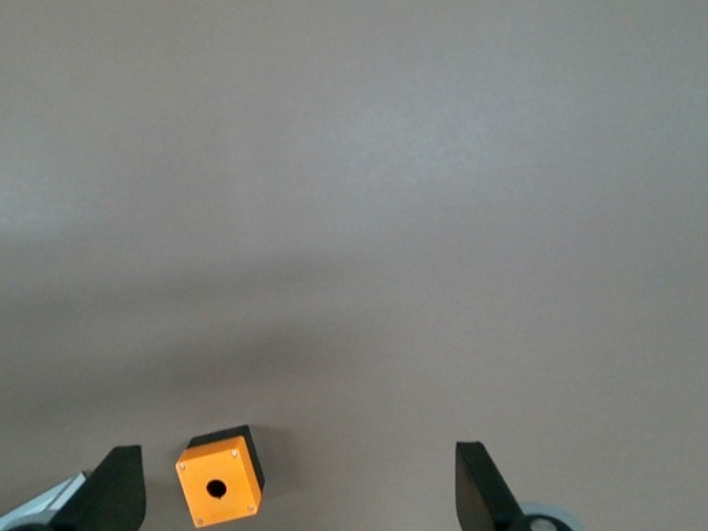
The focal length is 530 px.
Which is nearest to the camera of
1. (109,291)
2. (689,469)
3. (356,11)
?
(356,11)

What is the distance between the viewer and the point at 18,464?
628mm

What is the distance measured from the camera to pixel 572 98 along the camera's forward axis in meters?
0.583

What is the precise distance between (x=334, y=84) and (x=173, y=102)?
17.8 cm

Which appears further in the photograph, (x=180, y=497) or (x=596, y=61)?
(x=180, y=497)

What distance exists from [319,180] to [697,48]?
43.2cm

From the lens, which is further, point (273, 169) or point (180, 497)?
point (180, 497)

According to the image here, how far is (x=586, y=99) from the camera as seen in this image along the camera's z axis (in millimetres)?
583

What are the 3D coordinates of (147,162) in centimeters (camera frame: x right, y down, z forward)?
(-23.2, -11.6, 58.5)

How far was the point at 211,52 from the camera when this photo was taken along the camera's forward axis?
22.44 inches

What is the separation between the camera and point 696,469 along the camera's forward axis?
25.27 inches

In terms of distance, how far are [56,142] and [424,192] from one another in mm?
416

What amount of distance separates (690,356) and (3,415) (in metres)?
0.814

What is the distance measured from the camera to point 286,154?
1.922 feet

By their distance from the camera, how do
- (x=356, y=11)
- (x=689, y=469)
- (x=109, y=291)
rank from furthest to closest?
(x=689, y=469) > (x=109, y=291) > (x=356, y=11)

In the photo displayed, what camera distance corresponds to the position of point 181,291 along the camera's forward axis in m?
0.604

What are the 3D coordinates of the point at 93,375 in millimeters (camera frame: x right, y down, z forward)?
(-308, 130, 616)

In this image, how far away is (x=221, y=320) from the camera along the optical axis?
2.000 feet

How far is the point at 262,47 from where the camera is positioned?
57.0 centimetres

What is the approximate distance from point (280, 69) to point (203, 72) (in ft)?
0.277

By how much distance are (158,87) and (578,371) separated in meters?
0.575

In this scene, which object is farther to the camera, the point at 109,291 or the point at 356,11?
the point at 109,291

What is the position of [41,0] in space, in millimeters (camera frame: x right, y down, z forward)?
(-341, -289, 559)
